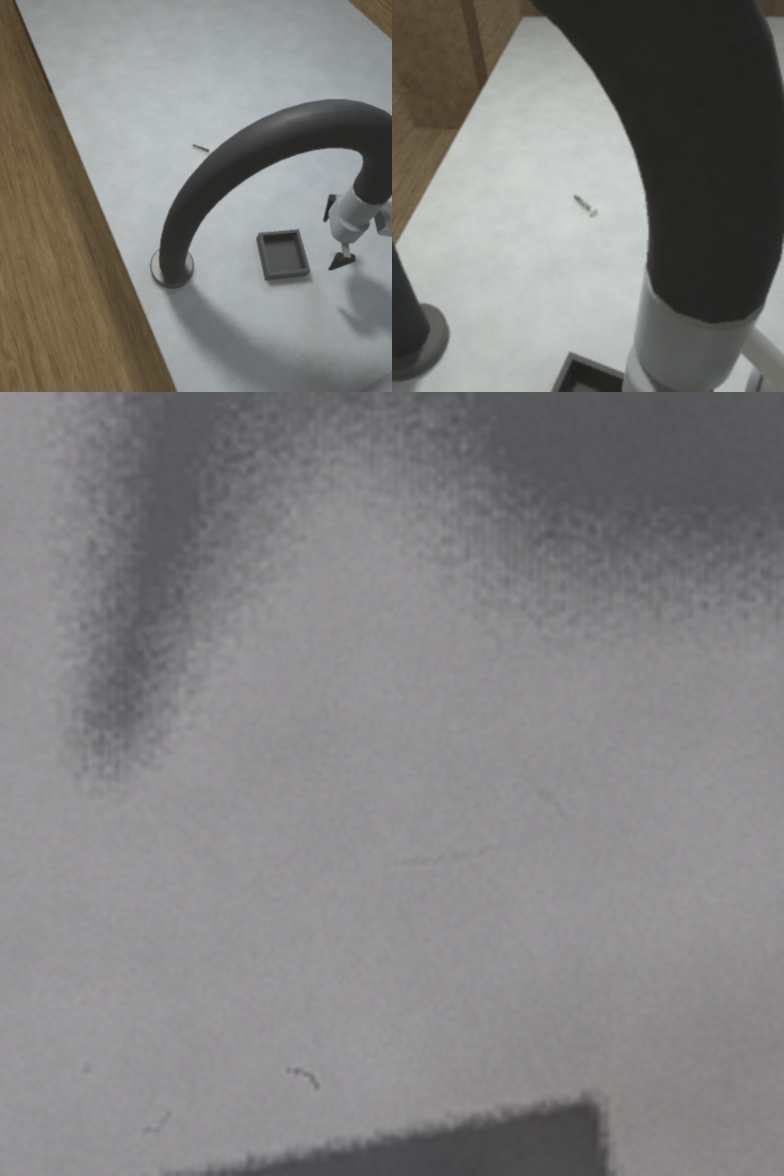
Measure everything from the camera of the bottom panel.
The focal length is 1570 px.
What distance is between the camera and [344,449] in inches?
8.15

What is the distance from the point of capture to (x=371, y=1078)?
211mm

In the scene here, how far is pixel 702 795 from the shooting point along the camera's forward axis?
0.695ft

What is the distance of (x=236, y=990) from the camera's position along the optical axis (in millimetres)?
209
